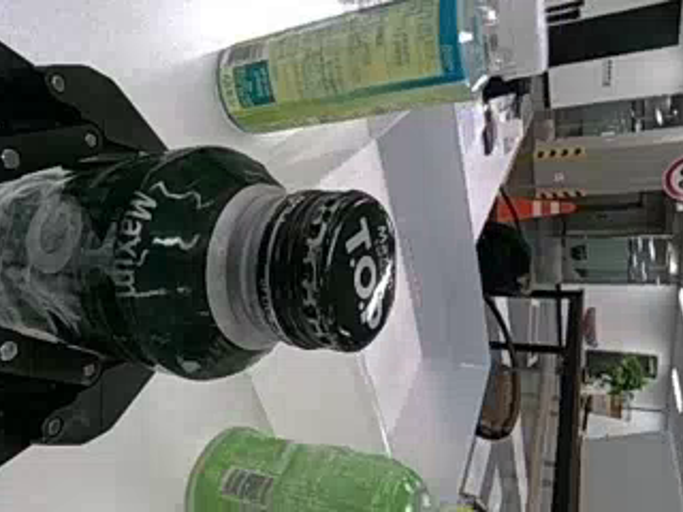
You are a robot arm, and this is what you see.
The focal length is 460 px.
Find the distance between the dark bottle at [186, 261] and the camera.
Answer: approximately 9 cm
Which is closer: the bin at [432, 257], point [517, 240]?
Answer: the bin at [432, 257]
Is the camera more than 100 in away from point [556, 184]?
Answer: yes
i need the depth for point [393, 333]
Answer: approximately 50 cm
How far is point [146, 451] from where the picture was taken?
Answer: approximately 23 cm
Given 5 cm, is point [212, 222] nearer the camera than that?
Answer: no
